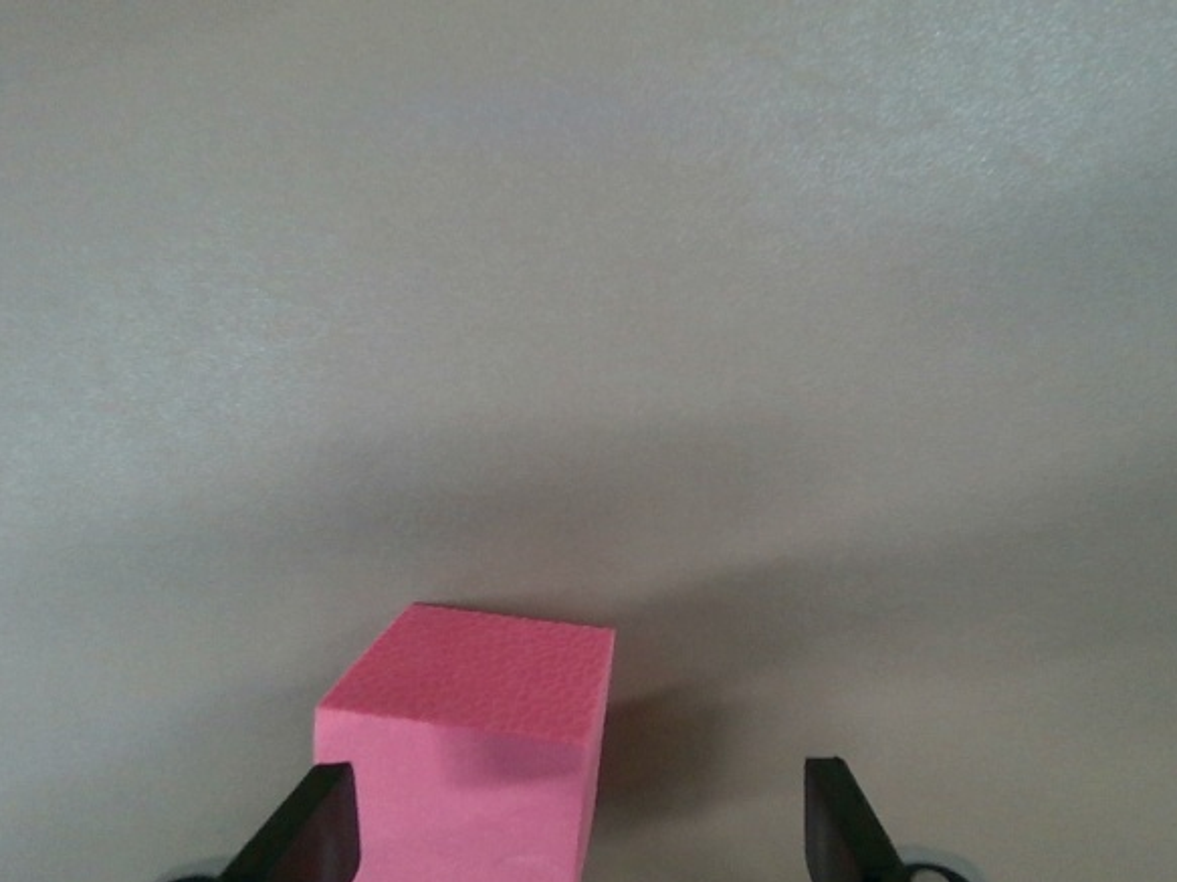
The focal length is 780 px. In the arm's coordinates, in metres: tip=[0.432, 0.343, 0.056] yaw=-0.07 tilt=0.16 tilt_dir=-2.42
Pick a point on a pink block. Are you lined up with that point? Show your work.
Pink block: pixel (465, 717)
Where the gripper would land: (583, 771)
Offset right in the image ≈ -0.027 m
Offset up in the image ≈ 0.009 m
Image right, in the arm's axes = (cos(yaw), sin(yaw)) = (cos(-0.07), sin(-0.07)) = (0.998, -0.070)
Image up, in the arm's axes = (-sin(yaw), cos(yaw)) = (0.070, 0.998)
Move = offset right · image right + offset up · image up = -0.027 · (0.998, -0.070) + 0.009 · (0.070, 0.998) = (-0.026, 0.011) m
Goal = tip + move = (0.432, 0.343) + (-0.026, 0.011) = (0.406, 0.354) m
Length of the move = √((-0.026)² + 0.011²) = 0.028 m
Lined up (within 0.02 m)? 0.028 ≥ 0.02, so no
